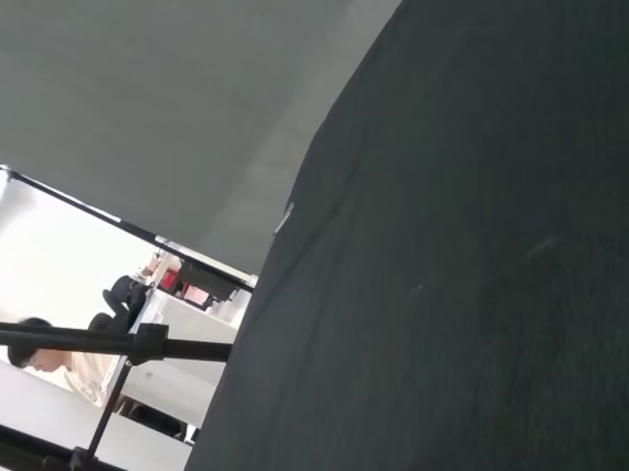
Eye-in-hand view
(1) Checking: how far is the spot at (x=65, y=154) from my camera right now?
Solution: Around 1.97 meters.
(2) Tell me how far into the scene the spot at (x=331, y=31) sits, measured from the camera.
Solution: Around 1.72 meters.
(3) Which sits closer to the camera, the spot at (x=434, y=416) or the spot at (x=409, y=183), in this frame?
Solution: The spot at (x=434, y=416).
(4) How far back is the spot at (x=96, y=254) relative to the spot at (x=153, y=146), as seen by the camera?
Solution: Around 4.39 meters.
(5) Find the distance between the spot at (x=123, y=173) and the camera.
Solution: Around 1.99 meters.
